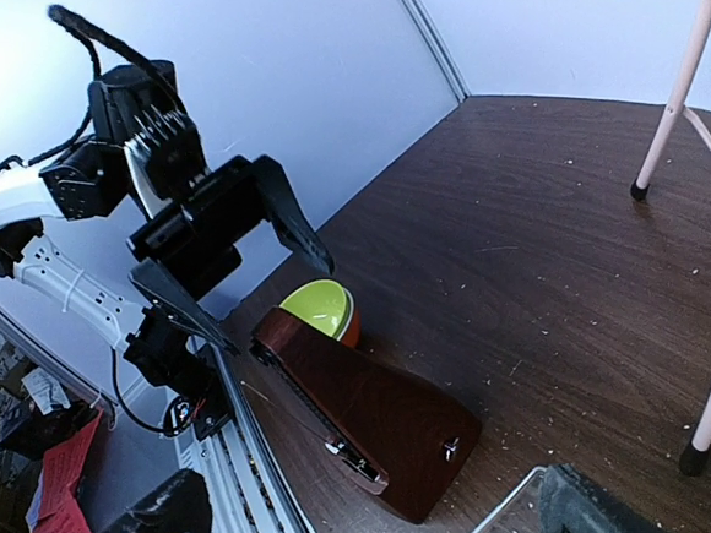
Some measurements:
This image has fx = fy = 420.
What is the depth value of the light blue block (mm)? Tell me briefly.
I don't see any light blue block in this image.
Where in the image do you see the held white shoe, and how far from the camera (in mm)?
I can't see the held white shoe here.
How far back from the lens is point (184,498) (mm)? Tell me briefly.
From the lens, point (184,498) is about 79 mm away.
